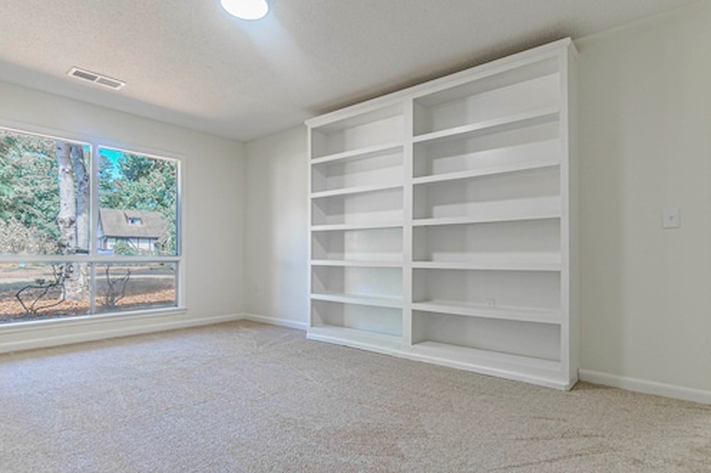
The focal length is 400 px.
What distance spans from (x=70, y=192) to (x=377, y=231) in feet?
10.5

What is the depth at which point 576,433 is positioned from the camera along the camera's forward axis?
1.96 m

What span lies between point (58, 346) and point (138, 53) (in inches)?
113

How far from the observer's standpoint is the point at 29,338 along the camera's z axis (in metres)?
3.76

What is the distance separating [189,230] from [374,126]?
2.64m

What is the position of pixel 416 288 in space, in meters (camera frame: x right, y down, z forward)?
(0.54, 0.47, 3.53)

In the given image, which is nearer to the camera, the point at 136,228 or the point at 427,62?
the point at 427,62

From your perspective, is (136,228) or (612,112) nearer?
(612,112)

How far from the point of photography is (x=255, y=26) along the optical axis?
9.09 feet

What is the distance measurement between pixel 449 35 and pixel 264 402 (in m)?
2.77

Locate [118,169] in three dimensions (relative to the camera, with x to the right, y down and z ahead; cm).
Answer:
(-266, -74, 450)

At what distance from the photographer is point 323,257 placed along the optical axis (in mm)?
4511

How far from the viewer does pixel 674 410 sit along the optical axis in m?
2.24

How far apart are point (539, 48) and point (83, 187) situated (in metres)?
4.46

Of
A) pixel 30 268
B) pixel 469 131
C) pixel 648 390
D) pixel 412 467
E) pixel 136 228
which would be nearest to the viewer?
pixel 412 467

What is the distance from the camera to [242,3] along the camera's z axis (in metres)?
2.48

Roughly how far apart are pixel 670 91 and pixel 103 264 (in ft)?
17.2

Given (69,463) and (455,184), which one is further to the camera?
(455,184)

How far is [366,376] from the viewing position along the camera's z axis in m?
2.94

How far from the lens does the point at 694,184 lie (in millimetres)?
2448

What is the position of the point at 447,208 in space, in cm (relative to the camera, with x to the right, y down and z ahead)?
(83, -25, 357)

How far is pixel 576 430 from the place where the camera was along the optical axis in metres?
1.99

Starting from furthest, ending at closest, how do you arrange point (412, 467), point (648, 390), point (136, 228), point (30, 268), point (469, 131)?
point (136, 228), point (30, 268), point (469, 131), point (648, 390), point (412, 467)
